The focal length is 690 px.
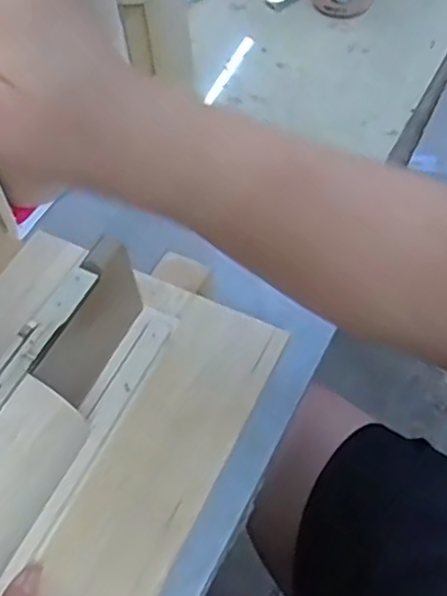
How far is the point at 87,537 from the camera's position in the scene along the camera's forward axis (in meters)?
0.395

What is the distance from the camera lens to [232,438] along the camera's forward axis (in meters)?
0.429

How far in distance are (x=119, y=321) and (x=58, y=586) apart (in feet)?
0.522

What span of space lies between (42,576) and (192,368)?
146 mm

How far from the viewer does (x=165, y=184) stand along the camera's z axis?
0.233 meters

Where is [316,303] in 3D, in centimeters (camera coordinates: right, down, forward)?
(3.9, 0.2, 29.1)

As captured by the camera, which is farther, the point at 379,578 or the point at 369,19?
the point at 369,19

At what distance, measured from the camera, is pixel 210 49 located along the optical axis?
2.215 feet

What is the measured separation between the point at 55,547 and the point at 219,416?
0.392 ft

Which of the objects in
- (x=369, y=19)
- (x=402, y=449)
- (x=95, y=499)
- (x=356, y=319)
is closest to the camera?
(x=356, y=319)

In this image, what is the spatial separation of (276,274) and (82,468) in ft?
0.663

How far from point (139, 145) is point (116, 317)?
244 mm

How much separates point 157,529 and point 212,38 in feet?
1.593

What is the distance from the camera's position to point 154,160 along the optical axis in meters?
0.227

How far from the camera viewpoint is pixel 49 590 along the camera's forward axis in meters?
0.380

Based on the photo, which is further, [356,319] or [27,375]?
[27,375]

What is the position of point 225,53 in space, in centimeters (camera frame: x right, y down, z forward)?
(0.2, -24.2, 66.8)

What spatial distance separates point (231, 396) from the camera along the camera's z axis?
43.9 centimetres

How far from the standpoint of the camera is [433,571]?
51.6cm

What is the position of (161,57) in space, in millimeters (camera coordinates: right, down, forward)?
(-55, -215, 600)

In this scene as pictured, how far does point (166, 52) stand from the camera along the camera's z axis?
599 mm

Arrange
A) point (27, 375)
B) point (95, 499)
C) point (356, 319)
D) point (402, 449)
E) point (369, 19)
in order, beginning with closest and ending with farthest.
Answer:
point (356, 319), point (27, 375), point (95, 499), point (402, 449), point (369, 19)

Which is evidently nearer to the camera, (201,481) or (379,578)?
(201,481)
